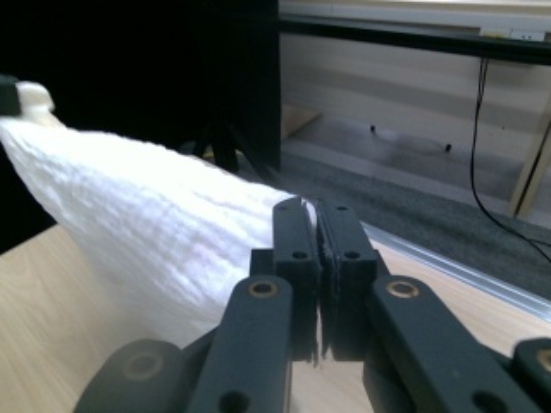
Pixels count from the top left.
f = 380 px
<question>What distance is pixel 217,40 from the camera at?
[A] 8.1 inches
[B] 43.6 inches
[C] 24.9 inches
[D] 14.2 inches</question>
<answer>B</answer>
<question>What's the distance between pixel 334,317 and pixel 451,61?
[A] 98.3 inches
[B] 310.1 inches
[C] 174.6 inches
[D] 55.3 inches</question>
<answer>D</answer>
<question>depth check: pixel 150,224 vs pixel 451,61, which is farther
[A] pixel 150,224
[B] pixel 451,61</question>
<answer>B</answer>
